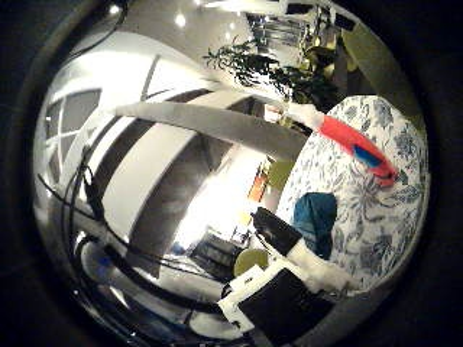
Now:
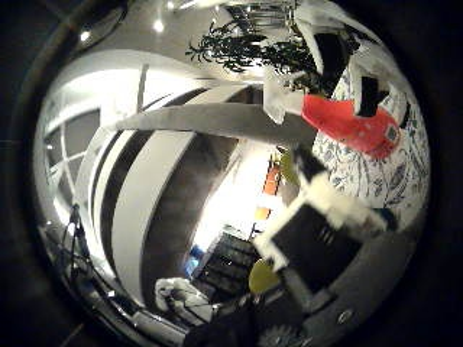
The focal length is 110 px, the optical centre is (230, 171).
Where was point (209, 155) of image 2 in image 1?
[204, 154]
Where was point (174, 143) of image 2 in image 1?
[174, 138]
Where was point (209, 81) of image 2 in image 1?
[212, 83]
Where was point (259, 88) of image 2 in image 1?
[259, 100]
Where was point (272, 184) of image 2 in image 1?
[258, 191]
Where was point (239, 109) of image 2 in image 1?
[241, 118]
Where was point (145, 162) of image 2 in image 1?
[143, 151]
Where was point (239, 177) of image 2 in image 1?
[227, 178]
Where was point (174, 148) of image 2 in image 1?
[173, 143]
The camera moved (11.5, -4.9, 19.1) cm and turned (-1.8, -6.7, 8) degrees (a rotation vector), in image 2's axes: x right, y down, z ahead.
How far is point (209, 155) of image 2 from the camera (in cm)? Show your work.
In image 1: (204, 154)
Lens distortion: small
With the camera's turn undone = (204, 154) rotated by (1.8, 6.7, -8) degrees = (215, 154)
Shift in x = 215 − 209 = 6 px, too small to triangulate
Depth ≈ 259.4 cm
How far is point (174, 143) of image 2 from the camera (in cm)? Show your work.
In image 1: (174, 138)
Lens distortion: too large to triangulate
Depth ≈ 200.0 cm
